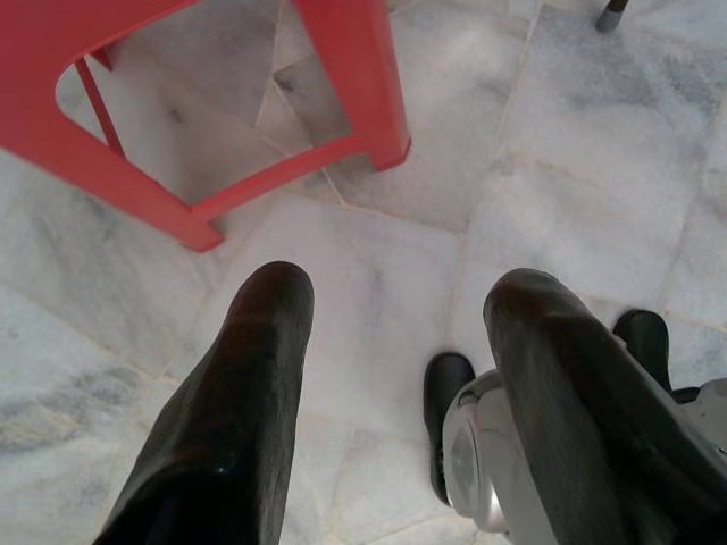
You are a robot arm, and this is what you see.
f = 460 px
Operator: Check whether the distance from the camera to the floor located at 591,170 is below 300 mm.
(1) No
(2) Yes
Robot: (1)
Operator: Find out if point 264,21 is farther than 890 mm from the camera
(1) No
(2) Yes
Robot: (1)
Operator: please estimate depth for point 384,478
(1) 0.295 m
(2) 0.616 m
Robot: (2)
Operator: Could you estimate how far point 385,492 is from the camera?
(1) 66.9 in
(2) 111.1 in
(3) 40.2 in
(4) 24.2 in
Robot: (4)
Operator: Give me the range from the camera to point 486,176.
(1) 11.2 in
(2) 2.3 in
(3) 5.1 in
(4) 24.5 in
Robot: (4)
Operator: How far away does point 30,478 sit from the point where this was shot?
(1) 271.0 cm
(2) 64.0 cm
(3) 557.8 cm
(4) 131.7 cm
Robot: (2)
